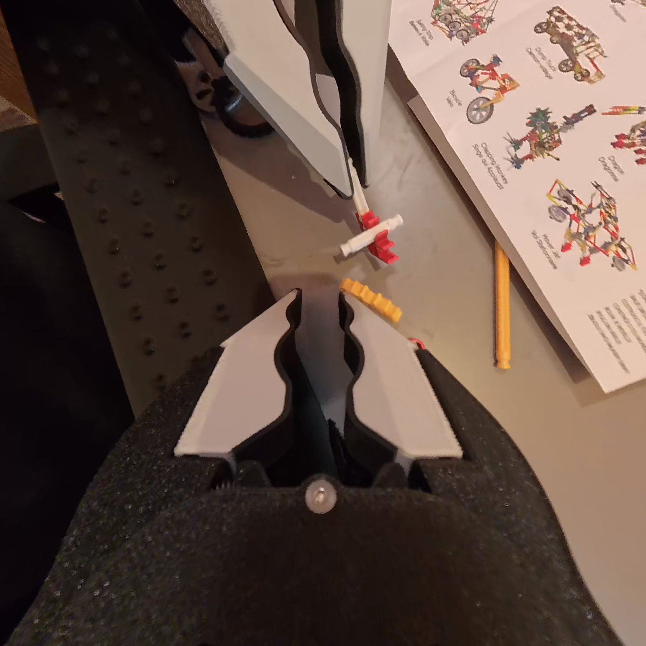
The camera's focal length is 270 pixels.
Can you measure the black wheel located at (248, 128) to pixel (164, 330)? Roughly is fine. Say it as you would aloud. Five inches
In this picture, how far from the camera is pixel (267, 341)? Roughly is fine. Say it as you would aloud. Four inches
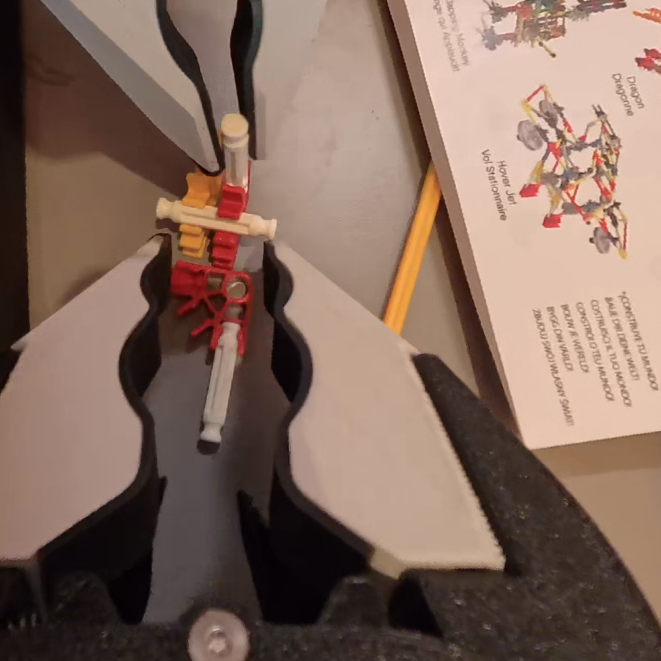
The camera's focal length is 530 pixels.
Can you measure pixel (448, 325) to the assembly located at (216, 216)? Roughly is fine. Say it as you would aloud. Three inches
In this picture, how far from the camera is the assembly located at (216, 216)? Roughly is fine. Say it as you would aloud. Five inches
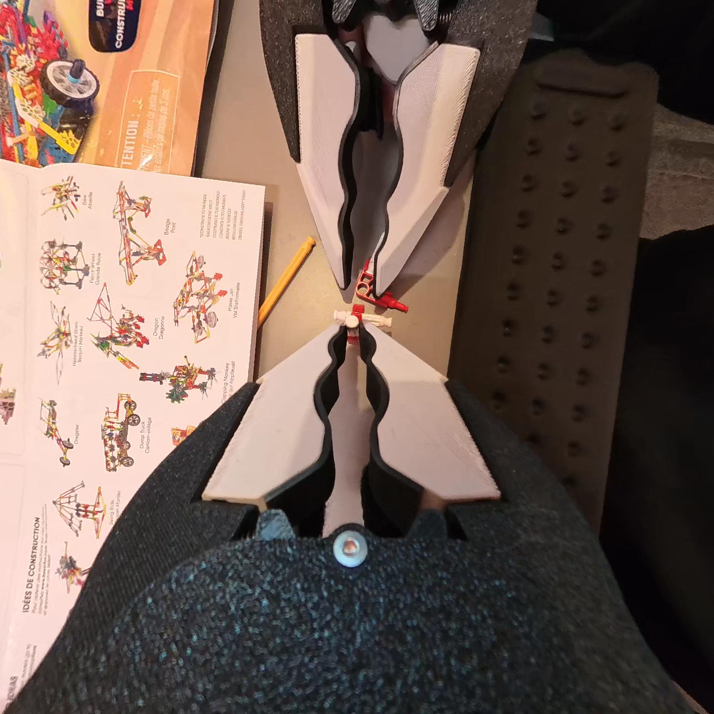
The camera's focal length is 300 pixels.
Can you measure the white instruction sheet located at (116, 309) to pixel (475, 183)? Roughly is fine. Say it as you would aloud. Nine inches
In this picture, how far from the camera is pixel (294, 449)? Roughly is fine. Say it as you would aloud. Three inches
